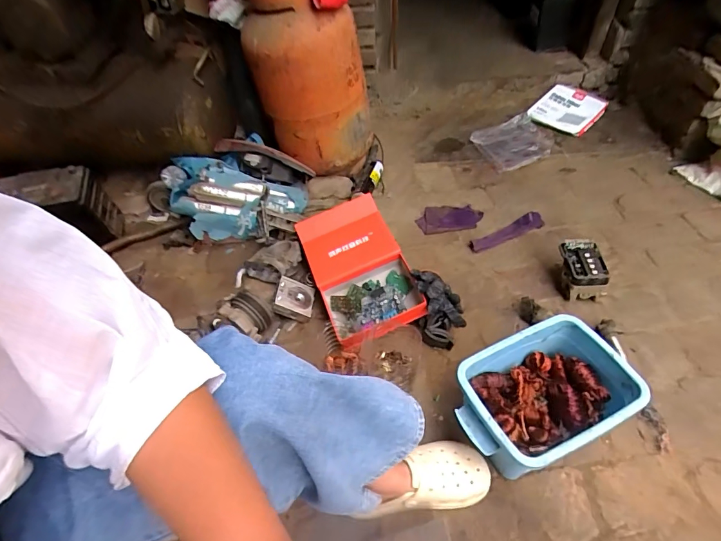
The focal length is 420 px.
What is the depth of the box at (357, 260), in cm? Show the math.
Edges: (333, 207), (388, 333)
True span ≈ 32.5 cm
Span in pixels = √((388 − 333)² + (333 − 207)²) = 137 px
Depth = focal length × true span / span in pixels = 420 × 32.5 / 137 = 99.6 cm
